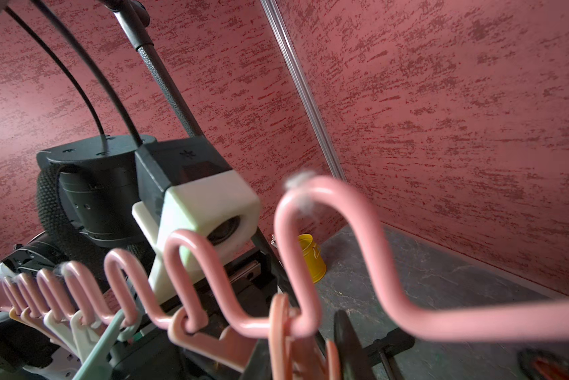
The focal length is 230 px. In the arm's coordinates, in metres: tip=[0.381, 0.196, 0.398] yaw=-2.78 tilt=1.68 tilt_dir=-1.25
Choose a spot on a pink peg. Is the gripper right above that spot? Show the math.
Pink peg: pixel (280, 334)
Spot straight below the gripper: below the picture
Offset right in the picture ≈ 0.003 m
Offset up in the picture ≈ -0.028 m (as if seen from straight overhead; perspective puts the point's pixel above the landing spot)
Picture right, in the arm's axes = (cos(yaw), sin(yaw)) = (cos(-2.78), sin(-2.78)) = (-0.935, -0.354)
Picture up, in the arm's axes = (-sin(yaw), cos(yaw)) = (0.354, -0.935)
Move = offset right × picture right + offset up × picture up = 0.003 × (-0.935, -0.354) + (-0.028) × (0.354, -0.935) = (-0.013, 0.025) m
New position = tip + move = (0.381, 0.196) + (-0.013, 0.025) = (0.368, 0.221) m
Length of the move = √((-0.013)² + 0.025²) = 0.028 m
Lined up (within 0.02 m)? 0.028 ≥ 0.02, so no
